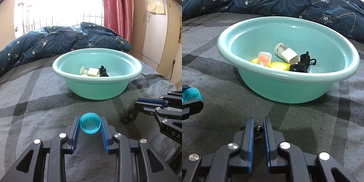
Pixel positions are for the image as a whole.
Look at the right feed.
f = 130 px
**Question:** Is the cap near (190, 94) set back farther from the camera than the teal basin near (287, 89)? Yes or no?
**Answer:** No

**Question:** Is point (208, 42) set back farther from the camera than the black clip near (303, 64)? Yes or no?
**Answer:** Yes

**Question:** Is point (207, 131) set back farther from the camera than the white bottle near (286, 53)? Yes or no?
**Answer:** No

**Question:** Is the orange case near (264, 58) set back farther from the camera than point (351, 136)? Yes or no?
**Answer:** Yes

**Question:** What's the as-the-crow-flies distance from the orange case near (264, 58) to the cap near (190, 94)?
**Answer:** About 17.6 centimeters apart.

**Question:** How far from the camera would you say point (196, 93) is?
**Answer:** Estimated at 14.0 centimeters.

